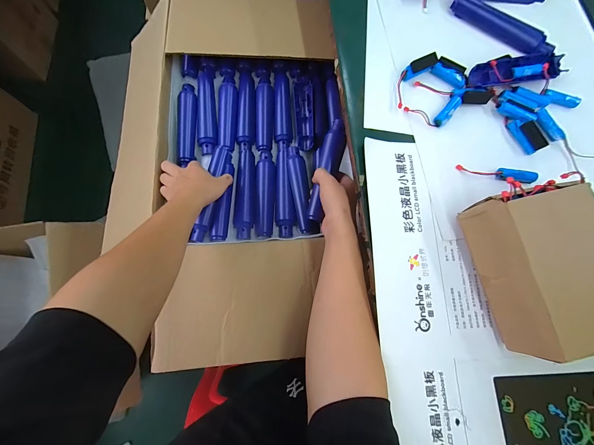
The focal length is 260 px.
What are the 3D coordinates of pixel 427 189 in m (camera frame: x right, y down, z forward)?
(0.170, -0.043, 0.344)

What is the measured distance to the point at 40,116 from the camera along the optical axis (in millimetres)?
1045

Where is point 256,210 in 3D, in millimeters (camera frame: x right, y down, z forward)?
(-74, -22, 478)

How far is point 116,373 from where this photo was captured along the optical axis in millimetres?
208

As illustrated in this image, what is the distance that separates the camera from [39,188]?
1.055 meters

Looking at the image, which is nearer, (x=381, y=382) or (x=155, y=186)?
(x=381, y=382)

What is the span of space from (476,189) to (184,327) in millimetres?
452

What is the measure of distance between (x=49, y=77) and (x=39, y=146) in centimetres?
30.5

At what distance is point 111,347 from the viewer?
0.670 ft

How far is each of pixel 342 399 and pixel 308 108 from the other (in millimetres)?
488

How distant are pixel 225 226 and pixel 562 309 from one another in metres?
0.462

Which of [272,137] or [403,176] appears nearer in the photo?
[403,176]

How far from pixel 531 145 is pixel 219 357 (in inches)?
20.64

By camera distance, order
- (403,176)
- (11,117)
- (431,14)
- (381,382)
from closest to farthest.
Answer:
1. (381,382)
2. (403,176)
3. (431,14)
4. (11,117)

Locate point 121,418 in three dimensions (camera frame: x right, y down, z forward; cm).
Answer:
(-53.9, 60.4, 80.2)

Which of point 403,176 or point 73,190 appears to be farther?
point 73,190

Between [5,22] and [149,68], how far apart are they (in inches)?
33.12

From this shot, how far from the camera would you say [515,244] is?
26.4 cm

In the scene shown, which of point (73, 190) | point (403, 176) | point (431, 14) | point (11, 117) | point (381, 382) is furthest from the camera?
point (73, 190)

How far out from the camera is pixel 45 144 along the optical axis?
41.49 inches

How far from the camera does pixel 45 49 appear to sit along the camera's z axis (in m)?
1.073

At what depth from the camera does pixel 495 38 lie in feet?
1.302

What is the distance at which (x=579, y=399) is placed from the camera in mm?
293
